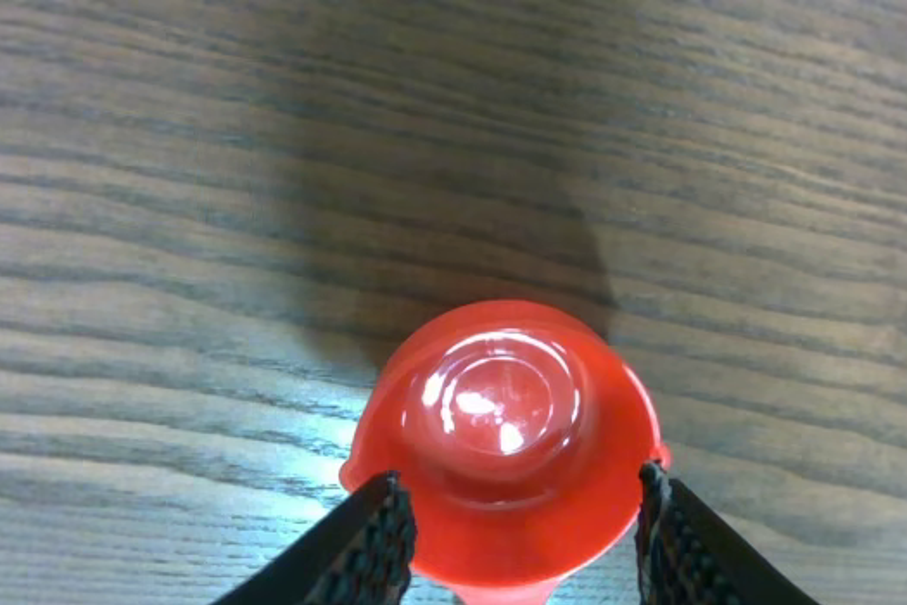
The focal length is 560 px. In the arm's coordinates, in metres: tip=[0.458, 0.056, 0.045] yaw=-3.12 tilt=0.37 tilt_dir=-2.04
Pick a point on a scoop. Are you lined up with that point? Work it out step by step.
Scoop: pixel (508, 422)
Spot straight below the gripper: (499, 434)
Error right in the image: about 0.002 m
Error up in the image: about 0.003 m
Image right, in the arm's axes = (cos(yaw), sin(yaw)) = (cos(-3.12), sin(-3.12)) = (-1.000, -0.022)
Image up, in the arm's axes = (-sin(yaw), cos(yaw)) = (0.022, -1.000)
Move = error right * image right + error up * image up = 0.002 * (-1.000, -0.022) + 0.003 * (0.022, -1.000) = (-0.002, -0.003) m
Goal = tip + move = (0.458, 0.056) + (-0.002, -0.003) = (0.456, 0.053) m
Distance to move = sqrt((-0.002)^2 + (-0.003)^2) = 0.004 m
Lined up (within 0.02 m)? 0.004 < 0.02, so yes
